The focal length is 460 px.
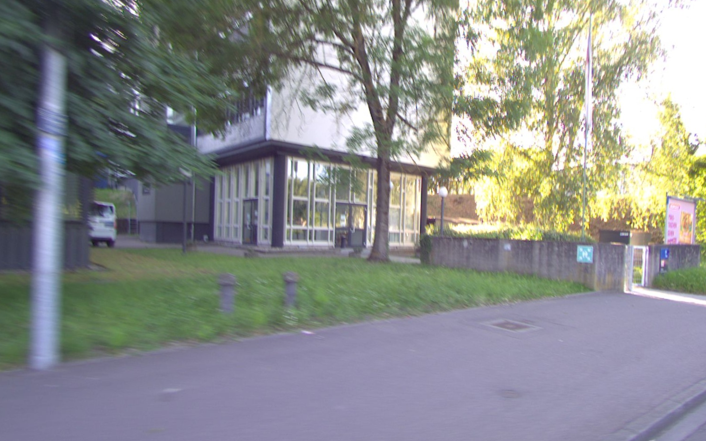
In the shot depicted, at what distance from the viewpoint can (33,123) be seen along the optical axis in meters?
4.62

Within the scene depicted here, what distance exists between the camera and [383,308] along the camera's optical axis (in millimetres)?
7385

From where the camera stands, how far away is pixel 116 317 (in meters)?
5.78

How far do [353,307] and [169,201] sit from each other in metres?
22.7

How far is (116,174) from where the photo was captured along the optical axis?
24.3 feet

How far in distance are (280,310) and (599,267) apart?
349 inches

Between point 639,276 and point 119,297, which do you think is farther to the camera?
point 639,276

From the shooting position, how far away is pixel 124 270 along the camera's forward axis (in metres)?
10.2

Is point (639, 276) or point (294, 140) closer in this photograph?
point (639, 276)

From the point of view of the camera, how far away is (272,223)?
22117 mm

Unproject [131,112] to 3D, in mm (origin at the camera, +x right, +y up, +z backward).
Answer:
(-2865, 1346, -6240)

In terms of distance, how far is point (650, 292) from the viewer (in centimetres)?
1163

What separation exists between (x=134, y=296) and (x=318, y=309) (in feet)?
8.36

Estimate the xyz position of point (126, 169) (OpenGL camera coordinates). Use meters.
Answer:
(-3.26, 0.71, -6.94)

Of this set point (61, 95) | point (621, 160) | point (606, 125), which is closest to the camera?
point (61, 95)

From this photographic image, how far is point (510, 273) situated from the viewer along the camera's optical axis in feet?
41.4

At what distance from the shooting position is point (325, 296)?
23.4ft

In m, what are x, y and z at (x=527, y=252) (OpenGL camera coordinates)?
(5.02, -0.89, -13.00)

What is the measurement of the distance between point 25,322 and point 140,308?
1.19 metres

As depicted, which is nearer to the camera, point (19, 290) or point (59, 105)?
point (59, 105)

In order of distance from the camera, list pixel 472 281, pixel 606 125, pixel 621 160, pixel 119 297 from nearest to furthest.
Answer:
1. pixel 119 297
2. pixel 472 281
3. pixel 606 125
4. pixel 621 160

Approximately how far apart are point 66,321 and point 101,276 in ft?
11.1

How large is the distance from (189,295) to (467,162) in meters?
7.73
